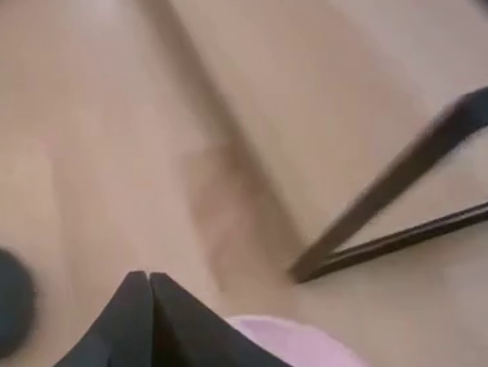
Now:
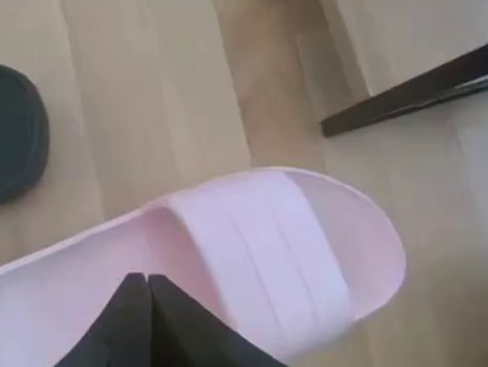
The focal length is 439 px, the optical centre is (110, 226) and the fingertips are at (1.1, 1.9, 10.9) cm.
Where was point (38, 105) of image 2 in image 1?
[26, 276]
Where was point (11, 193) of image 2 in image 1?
[2, 351]
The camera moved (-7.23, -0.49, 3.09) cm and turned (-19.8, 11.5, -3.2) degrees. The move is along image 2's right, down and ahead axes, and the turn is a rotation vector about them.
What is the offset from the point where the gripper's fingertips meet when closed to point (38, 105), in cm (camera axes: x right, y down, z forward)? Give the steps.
Match in image 1: (26, 276)
Lens distortion: small
With the camera's turn undone = (26, 276) rotated by (19.8, -11.5, 3.2) degrees = (-73, 112)
Shift in x = -73 - 38 = -111 px
Pixels from centre = -73 - 110 = -183 px
Depth = (focal length * move right - pixels from centre * move ahead) / shift = (439 * (-7.23) - (-183) * 3.09) / (-111) = (-3173.97 - (-565.47)) / (-111) = -2608.5 / (-111) = 23.5 cm
Right of the camera = (x - centre x) * depth / focal length = (38 - 110) * 23.5 / 439 = -3.9 cm
Down from the camera = (y - centre y) * depth / focal length = (105 - 226) * 23.5 / 439 = -6.5 cm
From the fingertips = (right, down, depth) - fingertips = (-3.9, -6.5, 23.5) - (1.1, 1.9, 10.9) = (-5.0, -8.4, 12.6) cm
Would closing now pinch that exact spot? no
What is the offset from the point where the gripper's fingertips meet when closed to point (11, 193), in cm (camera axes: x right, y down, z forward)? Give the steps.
Match in image 1: (2, 351)
Lens distortion: small
With the camera's turn undone = (2, 351) rotated by (19.8, -11.5, 3.2) degrees = (-96, 190)
Shift in x = -96 - 11 = -107 px
Pixels from centre = -96 - 110 = -206 px
Depth = (focal length * move right - pixels from centre * move ahead) / shift = (439 * (-7.23) - (-206) * 3.09) / (-107) = (-3173.97 - (-636.54)) / (-107) = -2537.43 / (-107) = 23.7 cm
Right of the camera = (x - centre x) * depth / focal length = (11 - 110) * 23.7 / 439 = -5.3 cm
Down from the camera = (y - centre y) * depth / focal length = (193 - 226) * 23.7 / 439 = -1.8 cm
From the fingertips = (right, down, depth) - fingertips = (-5.3, -1.8, 23.7) - (1.1, 1.9, 10.9) = (-6.4, -3.7, 12.8) cm
Would closing now pinch that exact spot? no
